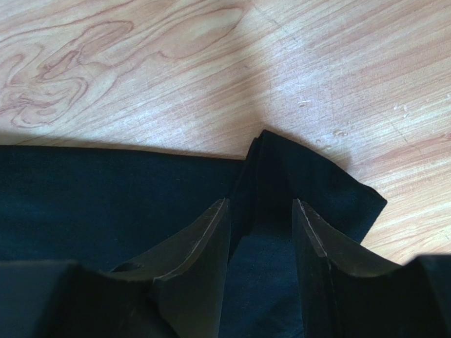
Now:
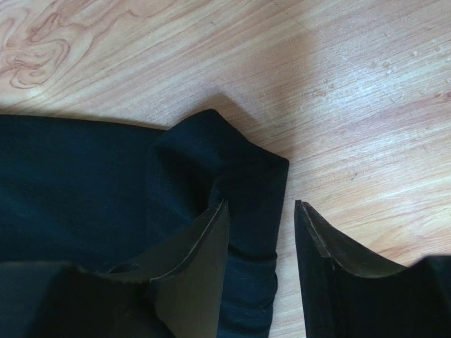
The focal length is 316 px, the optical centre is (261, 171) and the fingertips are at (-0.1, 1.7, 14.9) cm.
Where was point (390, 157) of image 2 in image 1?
[400, 189]
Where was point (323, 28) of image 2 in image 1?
[351, 76]
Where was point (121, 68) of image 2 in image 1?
[145, 108]
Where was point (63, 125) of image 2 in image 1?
[72, 156]
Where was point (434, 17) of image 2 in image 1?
[445, 70]
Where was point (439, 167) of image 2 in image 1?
[440, 195]
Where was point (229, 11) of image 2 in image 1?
[264, 57]
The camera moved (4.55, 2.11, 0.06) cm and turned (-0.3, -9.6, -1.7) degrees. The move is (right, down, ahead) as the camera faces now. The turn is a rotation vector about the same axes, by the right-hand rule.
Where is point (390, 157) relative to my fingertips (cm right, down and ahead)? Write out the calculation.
Match in image 1: (400, 189)
Lens distortion: small
With the camera's turn undone = (400, 189) rotated by (0.3, 9.6, 1.7) degrees = (468, 194)
Disparity in x = 468 - 390 = 78 px
Pixels from centre = 468 - 261 = 207 px
Depth = (focal length * move right - pixels from centre * move ahead) / disparity = (316 * 4.55 - 207 * 0.06) / 78 = (1437.8 - 12.42) / 78 = 1425.38 / 78 = 18.3 cm
Right of the camera = (x - centre x) * depth / focal length = (390 - 261) * 18.3 / 316 = 7.5 cm
Down from the camera = (y - centre y) * depth / focal length = (157 - 171) * 18.3 / 316 = -0.8 cm
From the fingertips = (right, down, depth) - fingertips = (7.5, -0.8, 18.3) - (-0.1, 1.7, 14.9) = (7.6, -2.5, 3.4) cm
Between the fingers? no
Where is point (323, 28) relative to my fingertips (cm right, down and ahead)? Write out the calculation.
Match in image 1: (351, 76)
Lens distortion: small
With the camera's turn undone = (351, 76) rotated by (0.3, 9.6, 1.7) degrees = (415, 72)
Disparity in x = 415 - 323 = 92 px
Pixels from centre = 415 - 261 = 154 px
Depth = (focal length * move right - pixels from centre * move ahead) / disparity = (316 * 4.55 - 154 * 0.06) / 92 = (1437.8 - 9.24) / 92 = 1428.56 / 92 = 15.5 cm
Right of the camera = (x - centre x) * depth / focal length = (323 - 261) * 15.5 / 316 = 3.0 cm
Down from the camera = (y - centre y) * depth / focal length = (28 - 171) * 15.5 / 316 = -7.0 cm
From the fingertips = (right, down, depth) - fingertips = (3.0, -7.0, 15.5) - (-0.1, 1.7, 14.9) = (3.1, -8.7, 0.6) cm
Between the fingers? no
